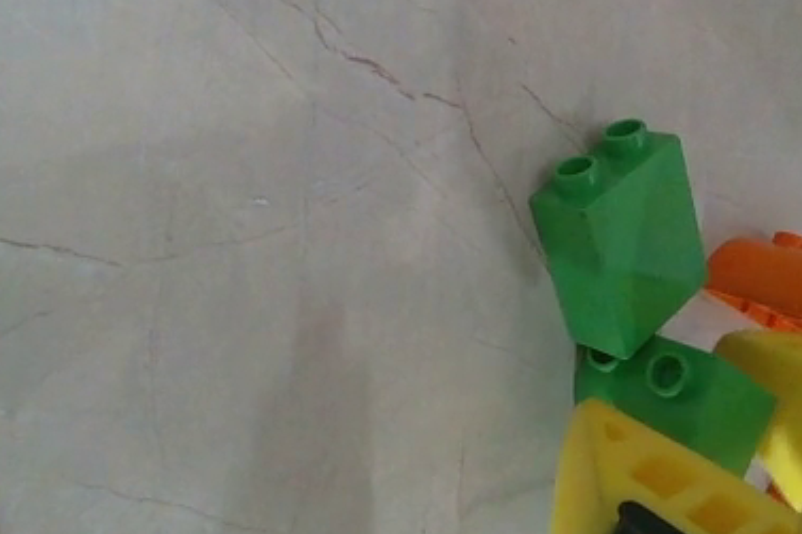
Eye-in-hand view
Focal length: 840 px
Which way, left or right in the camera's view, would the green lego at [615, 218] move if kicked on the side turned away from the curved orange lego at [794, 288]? Right
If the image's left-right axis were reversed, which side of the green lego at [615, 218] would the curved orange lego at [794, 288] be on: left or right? Left
